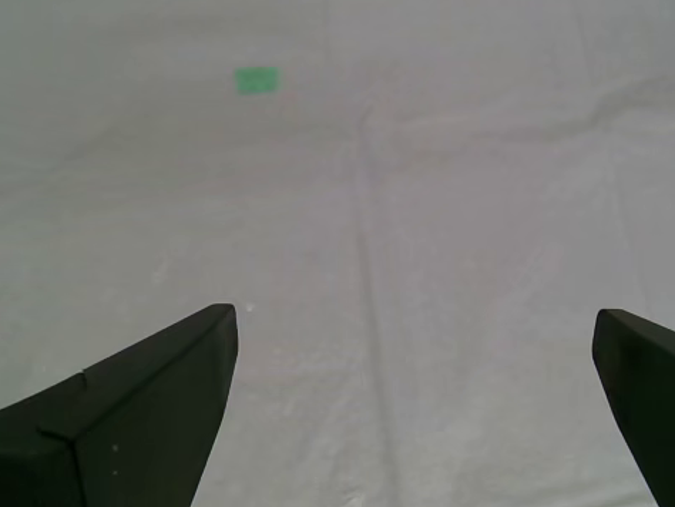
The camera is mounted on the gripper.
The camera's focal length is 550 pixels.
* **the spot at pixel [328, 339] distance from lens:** 32.9 centimeters
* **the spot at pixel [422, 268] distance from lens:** 33.7 centimeters
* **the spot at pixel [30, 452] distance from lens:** 5.6 centimeters
